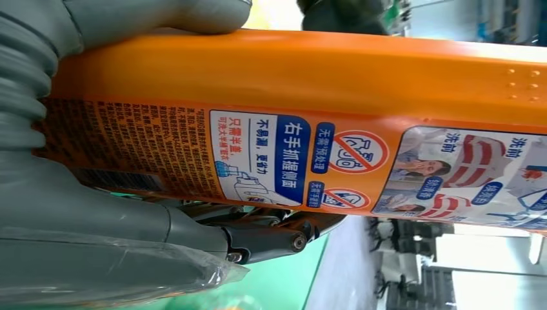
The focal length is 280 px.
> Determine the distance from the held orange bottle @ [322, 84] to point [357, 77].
1.0 centimetres
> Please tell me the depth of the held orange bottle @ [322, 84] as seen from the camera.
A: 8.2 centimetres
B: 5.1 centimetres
A
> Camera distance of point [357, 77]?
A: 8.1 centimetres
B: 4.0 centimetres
A
